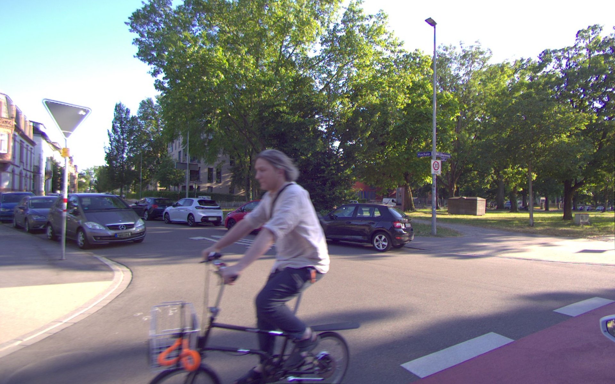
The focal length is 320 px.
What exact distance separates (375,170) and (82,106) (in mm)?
23123

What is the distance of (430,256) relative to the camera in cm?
848

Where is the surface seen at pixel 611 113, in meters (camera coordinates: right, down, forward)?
(20.03, -5.16, 20.89)

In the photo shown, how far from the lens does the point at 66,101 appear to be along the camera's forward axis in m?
7.32

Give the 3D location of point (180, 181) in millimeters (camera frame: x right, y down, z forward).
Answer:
(-19413, -1775, 47385)

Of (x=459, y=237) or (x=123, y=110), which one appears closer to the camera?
(x=459, y=237)

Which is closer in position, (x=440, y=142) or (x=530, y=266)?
(x=530, y=266)

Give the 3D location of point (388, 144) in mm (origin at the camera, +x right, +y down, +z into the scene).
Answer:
(7096, -4311, 28434)

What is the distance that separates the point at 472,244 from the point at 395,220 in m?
3.32

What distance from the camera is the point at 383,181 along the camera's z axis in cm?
3052

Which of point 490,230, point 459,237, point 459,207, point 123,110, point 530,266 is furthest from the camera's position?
point 123,110

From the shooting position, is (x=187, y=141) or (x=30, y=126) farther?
(x=30, y=126)

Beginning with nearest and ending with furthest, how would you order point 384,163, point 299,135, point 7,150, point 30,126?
point 299,135, point 384,163, point 7,150, point 30,126

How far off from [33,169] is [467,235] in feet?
233

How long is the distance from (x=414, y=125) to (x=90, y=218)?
2114 centimetres

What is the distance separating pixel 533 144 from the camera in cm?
1527

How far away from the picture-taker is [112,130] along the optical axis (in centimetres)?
4248

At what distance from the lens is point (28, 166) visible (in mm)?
49236

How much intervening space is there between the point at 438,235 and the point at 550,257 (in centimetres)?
399

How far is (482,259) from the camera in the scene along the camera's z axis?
8351 mm

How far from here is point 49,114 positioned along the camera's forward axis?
23.1 feet

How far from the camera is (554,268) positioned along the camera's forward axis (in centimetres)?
721

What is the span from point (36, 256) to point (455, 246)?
11.5m
